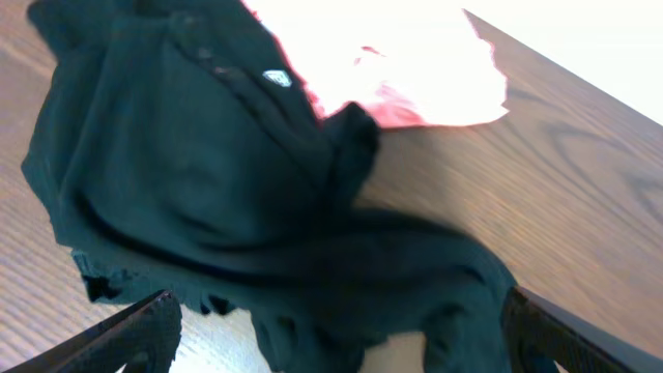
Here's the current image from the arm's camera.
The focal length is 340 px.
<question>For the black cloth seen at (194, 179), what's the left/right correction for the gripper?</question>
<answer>Looks like 8.8 centimetres to the left.</answer>
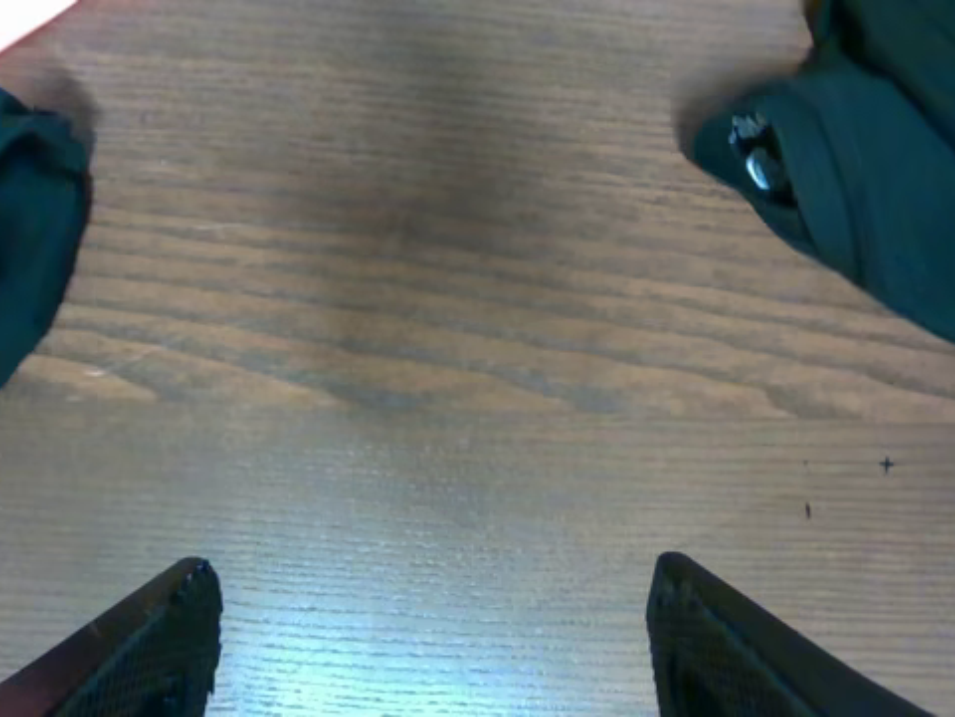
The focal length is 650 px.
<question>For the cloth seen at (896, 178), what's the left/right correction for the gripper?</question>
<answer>Looks like 18.8 centimetres to the right.</answer>
